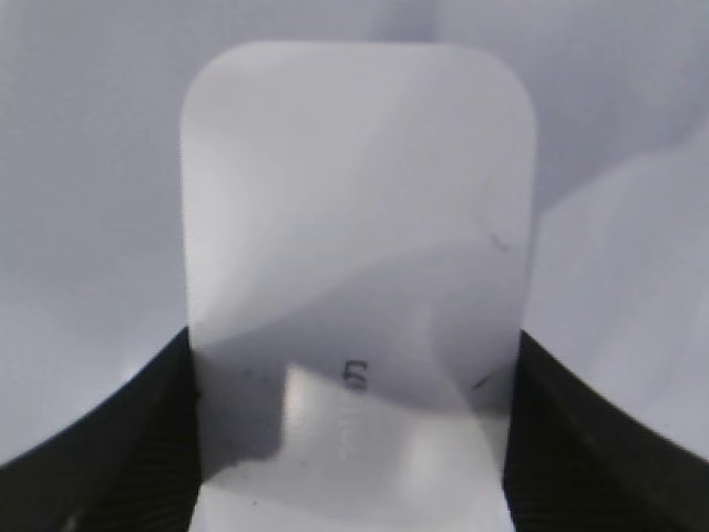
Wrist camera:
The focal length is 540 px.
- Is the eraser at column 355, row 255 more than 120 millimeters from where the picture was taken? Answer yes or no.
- no
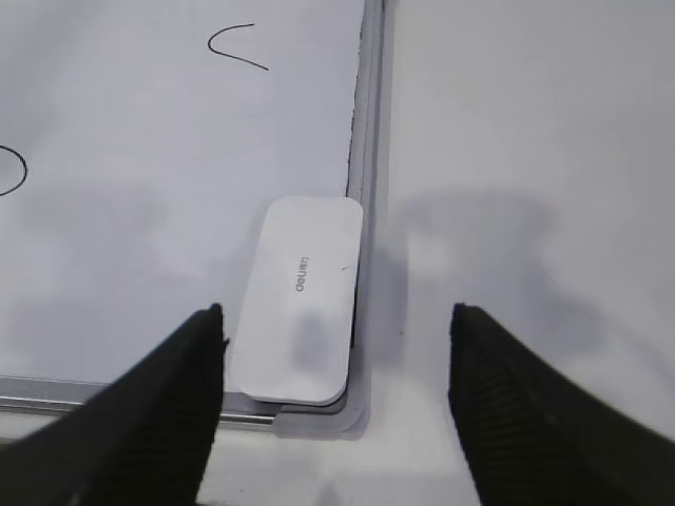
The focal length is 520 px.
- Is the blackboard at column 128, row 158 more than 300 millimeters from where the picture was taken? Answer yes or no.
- yes
